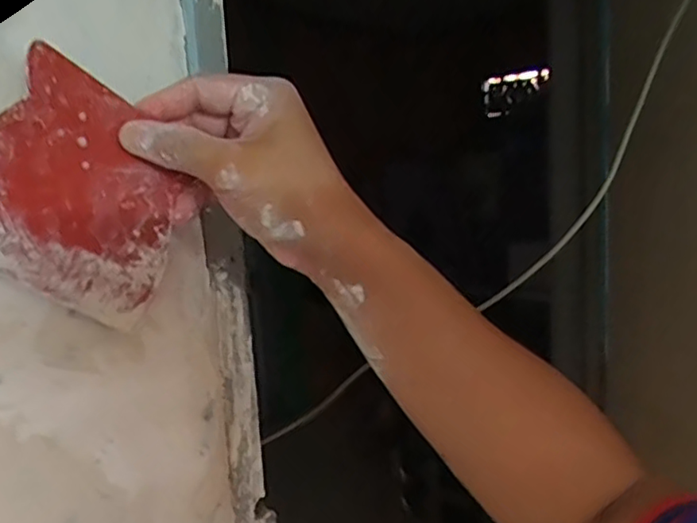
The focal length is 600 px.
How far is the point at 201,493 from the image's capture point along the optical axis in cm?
39.4

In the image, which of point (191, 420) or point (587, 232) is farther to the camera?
point (587, 232)

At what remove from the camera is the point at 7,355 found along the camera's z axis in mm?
300

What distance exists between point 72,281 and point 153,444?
11.7cm

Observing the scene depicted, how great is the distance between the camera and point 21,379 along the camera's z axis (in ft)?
1.01

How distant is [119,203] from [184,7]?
0.14 meters

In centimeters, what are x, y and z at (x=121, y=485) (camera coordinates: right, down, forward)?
(-13.4, 13.2, 35.1)

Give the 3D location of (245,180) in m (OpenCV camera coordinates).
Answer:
(-0.051, -0.041, 0.298)

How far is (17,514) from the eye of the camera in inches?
12.07

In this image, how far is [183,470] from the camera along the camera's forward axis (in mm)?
382

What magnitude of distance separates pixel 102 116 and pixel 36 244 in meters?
0.07

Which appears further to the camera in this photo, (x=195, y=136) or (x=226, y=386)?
(x=226, y=386)

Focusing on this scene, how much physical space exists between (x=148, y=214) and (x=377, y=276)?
132 millimetres

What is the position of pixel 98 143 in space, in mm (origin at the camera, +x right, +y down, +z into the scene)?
(-129, -61, 306)

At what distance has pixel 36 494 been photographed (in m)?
0.32

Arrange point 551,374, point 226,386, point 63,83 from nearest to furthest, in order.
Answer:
point 63,83, point 551,374, point 226,386

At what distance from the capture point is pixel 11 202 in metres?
0.29

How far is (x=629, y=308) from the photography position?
1099 millimetres

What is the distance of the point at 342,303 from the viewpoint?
345mm

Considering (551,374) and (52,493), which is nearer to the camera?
(52,493)

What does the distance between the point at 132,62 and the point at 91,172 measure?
0.08 metres

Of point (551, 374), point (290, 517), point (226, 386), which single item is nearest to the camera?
point (551, 374)

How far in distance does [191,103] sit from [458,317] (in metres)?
0.19
